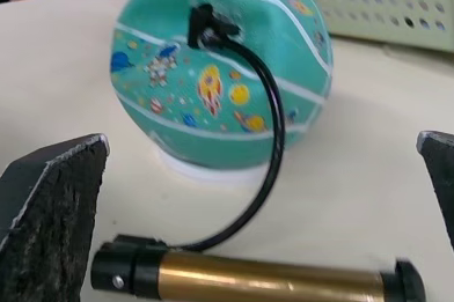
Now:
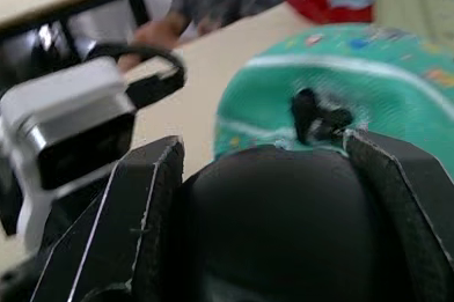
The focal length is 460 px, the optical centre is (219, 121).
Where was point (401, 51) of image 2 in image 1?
out of view
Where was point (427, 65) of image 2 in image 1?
out of view
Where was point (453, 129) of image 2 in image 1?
[303, 47]
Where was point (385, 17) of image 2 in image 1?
out of view
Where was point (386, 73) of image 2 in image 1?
out of view
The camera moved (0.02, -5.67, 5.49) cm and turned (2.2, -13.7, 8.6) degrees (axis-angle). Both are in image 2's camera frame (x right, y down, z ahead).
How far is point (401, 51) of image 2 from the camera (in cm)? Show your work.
In image 1: out of view, so can't triangulate
Depth by eye ≈ 25.5 cm
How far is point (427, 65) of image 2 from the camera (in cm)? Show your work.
In image 1: out of view, so can't triangulate
Depth by eye ≈ 25.0 cm
